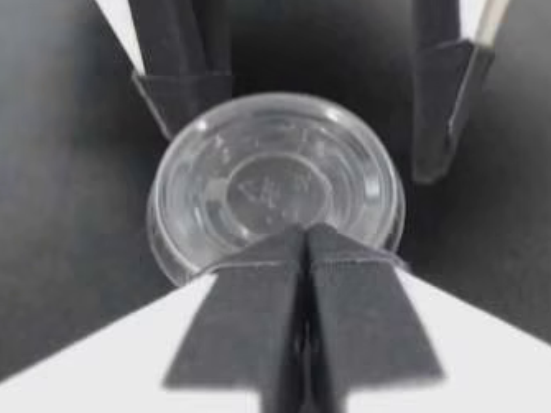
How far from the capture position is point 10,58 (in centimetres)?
24.8

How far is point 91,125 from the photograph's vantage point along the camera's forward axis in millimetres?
236

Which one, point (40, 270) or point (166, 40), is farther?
point (40, 270)

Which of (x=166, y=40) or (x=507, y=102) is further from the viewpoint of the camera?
(x=507, y=102)

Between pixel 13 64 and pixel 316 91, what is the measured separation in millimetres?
71

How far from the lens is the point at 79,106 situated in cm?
23.9

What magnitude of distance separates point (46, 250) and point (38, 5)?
0.069 m

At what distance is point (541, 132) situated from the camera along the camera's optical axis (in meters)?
0.229

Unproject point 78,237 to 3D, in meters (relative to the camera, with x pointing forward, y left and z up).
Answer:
(0.221, 0.041, -0.007)

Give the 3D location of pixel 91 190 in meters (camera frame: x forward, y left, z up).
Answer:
(0.227, 0.040, 0.004)

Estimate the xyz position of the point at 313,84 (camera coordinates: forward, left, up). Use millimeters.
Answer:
(239, -9, 28)

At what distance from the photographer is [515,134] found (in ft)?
0.752

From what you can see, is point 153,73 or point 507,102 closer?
point 153,73

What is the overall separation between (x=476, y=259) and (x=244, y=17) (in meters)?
0.083

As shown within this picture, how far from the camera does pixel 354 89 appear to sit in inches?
9.37

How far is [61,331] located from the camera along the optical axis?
0.691 ft

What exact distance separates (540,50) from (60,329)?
0.408 ft

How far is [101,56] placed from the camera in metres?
0.247

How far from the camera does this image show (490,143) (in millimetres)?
228

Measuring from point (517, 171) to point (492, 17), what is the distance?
0.069 meters

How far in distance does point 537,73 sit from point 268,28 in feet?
0.208
